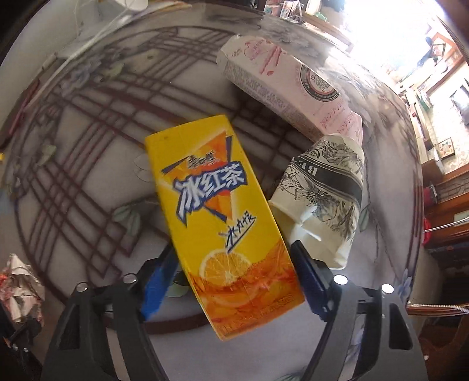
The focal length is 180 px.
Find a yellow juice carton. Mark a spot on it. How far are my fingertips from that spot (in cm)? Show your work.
Where the fingertips would meet: at (236, 247), depth: about 12.9 cm
Yellow juice carton: at (236, 265), depth: about 8.3 cm
Forward = object depth - fingertip depth = 8.3 - 12.9 = -4.6 cm
Right of the fingertips: about 0.0 cm
Down from the fingertips: about -0.4 cm
Total distance = sqrt(forward^2 + right^2 + down^2) = sqrt((-4.6)^2 + 0.0^2 + (-0.4)^2) = 4.6 cm
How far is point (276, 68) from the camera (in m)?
0.11
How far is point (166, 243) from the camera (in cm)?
11.5
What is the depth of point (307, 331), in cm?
11.0
